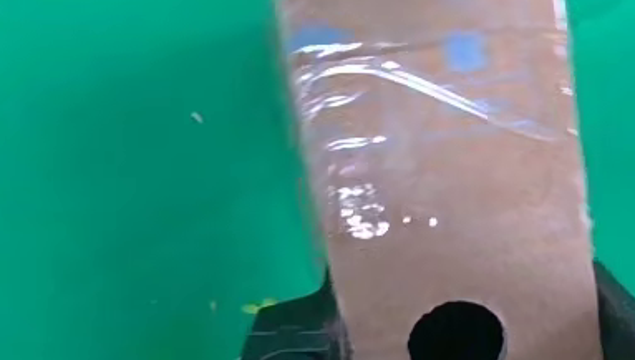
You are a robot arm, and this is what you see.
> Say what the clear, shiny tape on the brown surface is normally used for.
sealing or sticking things
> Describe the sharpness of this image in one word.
Blurry
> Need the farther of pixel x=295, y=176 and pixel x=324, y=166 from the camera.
pixel x=295, y=176
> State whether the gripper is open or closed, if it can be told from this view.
can't tell from this view
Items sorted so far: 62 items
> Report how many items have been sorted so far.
62 items have been sorted so far.
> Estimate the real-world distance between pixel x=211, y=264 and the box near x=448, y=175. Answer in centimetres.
25.3 centimeters
